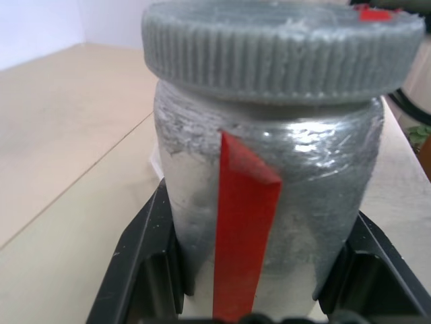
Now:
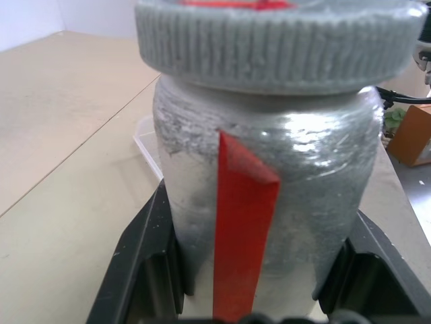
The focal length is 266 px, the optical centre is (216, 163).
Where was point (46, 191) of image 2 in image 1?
[55, 215]
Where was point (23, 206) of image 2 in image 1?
[31, 232]
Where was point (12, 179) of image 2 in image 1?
[22, 200]
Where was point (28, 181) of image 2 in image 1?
[38, 203]
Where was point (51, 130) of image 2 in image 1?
[65, 147]
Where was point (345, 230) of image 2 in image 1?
on the gripper
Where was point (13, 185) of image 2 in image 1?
[23, 207]
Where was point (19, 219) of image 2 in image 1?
[25, 246]
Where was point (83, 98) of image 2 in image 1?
[100, 112]
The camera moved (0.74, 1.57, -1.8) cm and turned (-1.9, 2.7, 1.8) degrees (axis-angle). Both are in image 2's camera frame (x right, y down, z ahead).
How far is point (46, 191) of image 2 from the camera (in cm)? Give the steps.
In image 1: (55, 215)
Lens distortion: small
With the camera's turn undone = (55, 215) rotated by (1.9, -2.7, -1.8) degrees = (40, 213)
Shift in y = 213 − 191 = 22 px
Pixels from centre = 213 − 163 = 50 px
Depth = (focal length × move down − pixels from centre × move ahead) / shift = (266 × 1.57 − 50 × (-1.8)) / 22 = (417.62 − (-90)) / 22 = 507.62 / 22 = 23.1 cm
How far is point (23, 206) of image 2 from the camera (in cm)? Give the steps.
In image 1: (31, 232)
Lens distortion: too large to triangulate
Estimated depth ≈ 21.5 cm
